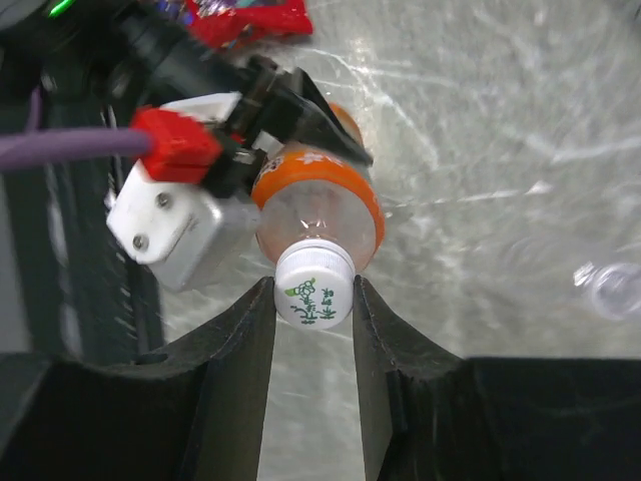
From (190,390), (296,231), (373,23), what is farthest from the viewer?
(373,23)

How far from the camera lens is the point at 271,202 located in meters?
0.174

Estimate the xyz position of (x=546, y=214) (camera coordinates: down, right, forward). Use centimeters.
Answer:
(-2.5, 23.3, 41.7)

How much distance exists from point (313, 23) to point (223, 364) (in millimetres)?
415

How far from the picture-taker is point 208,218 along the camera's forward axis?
13.1cm

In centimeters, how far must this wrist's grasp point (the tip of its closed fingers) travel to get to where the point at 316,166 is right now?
5.9

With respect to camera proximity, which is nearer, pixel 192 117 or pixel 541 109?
pixel 192 117

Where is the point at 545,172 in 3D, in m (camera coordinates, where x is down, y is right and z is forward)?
(-0.069, 0.231, 0.415)

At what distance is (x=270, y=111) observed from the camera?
17.6cm

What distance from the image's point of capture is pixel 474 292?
1.386 ft

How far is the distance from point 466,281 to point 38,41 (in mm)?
395

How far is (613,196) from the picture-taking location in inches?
16.36

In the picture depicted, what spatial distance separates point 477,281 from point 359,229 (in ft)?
0.953

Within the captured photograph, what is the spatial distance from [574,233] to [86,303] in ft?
1.745

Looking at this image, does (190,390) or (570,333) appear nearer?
(190,390)

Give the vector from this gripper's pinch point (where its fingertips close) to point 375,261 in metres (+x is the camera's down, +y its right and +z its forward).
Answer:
(0.006, 0.056, 0.273)

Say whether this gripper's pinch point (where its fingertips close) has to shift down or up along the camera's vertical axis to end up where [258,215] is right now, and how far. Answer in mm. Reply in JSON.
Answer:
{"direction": "up", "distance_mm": 27}

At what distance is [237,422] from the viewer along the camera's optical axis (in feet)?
0.294

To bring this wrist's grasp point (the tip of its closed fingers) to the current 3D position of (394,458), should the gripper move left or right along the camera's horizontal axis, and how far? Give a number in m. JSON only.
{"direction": "right", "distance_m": 0.017}

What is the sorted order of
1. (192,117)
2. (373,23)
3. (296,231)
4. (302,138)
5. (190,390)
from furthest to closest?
(373,23) → (302,138) → (296,231) → (192,117) → (190,390)

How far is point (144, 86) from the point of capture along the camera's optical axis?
0.184 m

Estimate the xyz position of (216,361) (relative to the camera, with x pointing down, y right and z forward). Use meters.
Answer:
(0.023, -0.021, 0.075)

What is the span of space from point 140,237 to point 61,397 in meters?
0.116

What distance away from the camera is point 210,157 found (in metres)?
0.118

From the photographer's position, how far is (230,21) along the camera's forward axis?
0.365 metres

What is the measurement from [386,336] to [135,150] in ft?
0.264

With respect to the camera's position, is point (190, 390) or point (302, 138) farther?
point (302, 138)
